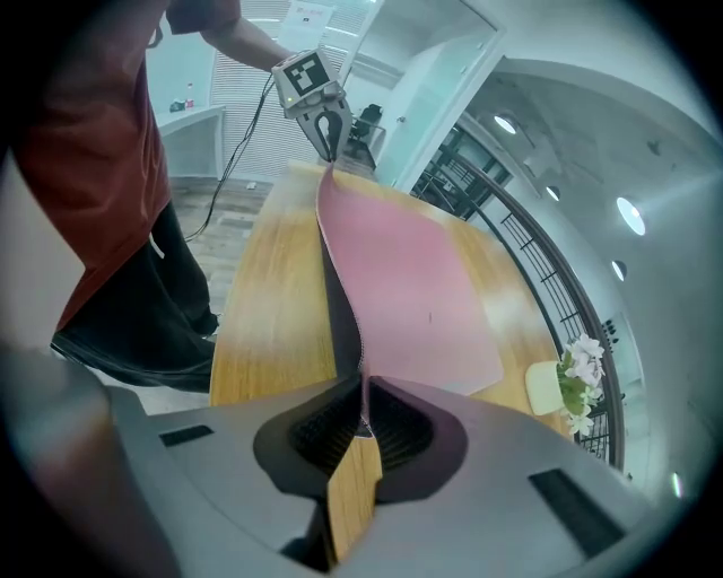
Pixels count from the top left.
The spot at pixel x=360, y=318 — depth? Report lengths in inches. Answer in JSON.
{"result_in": 8.1}

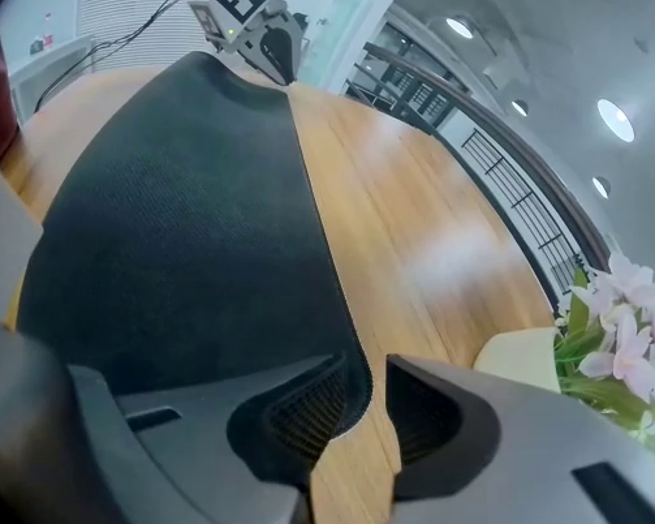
The spot at pixel x=378, y=305 — depth? Report lengths in inches. Answer in JSON.
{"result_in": 5.8}

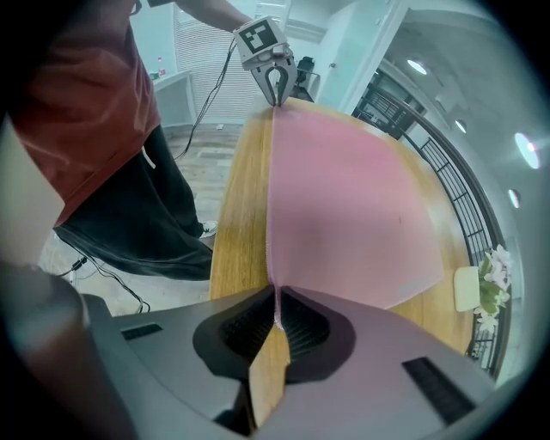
The spot at pixel x=174, y=288 — depth? Report lengths in inches. Answer in JSON.
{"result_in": 24.9}

